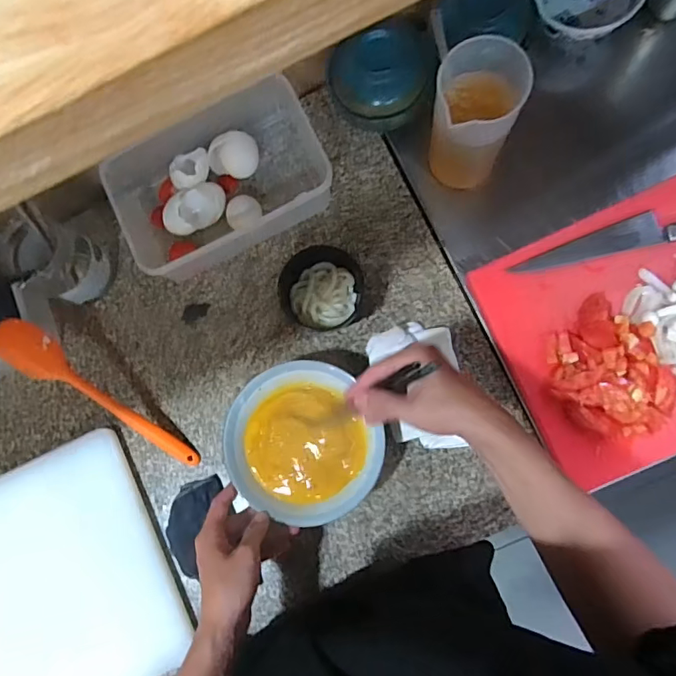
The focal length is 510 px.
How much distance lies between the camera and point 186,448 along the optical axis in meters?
0.633

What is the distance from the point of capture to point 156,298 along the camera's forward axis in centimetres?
67.4

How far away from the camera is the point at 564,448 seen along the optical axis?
0.578 m

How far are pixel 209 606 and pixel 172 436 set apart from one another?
0.239 metres

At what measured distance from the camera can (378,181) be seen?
0.672 meters

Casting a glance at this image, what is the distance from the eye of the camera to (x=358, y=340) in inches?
25.07

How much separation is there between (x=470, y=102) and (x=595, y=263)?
0.228 metres

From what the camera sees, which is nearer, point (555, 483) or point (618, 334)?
point (555, 483)

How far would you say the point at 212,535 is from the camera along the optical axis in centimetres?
50.4

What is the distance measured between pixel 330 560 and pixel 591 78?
2.317 ft

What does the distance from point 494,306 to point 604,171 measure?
242 millimetres

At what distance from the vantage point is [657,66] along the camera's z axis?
708 mm

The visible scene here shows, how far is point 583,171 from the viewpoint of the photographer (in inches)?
27.06

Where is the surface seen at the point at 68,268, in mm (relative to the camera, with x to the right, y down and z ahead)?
(-324, -82, 608)

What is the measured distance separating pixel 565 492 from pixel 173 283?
0.520 metres

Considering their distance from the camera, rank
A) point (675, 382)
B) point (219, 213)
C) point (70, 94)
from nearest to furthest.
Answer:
point (70, 94), point (675, 382), point (219, 213)

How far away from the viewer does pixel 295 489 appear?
1.868 feet

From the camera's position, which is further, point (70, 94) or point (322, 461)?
point (322, 461)

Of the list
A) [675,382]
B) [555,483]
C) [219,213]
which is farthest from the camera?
[219,213]

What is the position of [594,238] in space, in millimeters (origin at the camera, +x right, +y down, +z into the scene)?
(290, -111, 598)

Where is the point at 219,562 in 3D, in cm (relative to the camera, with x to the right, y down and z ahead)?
(-11.6, 22.0, 47.9)

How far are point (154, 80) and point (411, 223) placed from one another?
1.907 feet

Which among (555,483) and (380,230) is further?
(380,230)
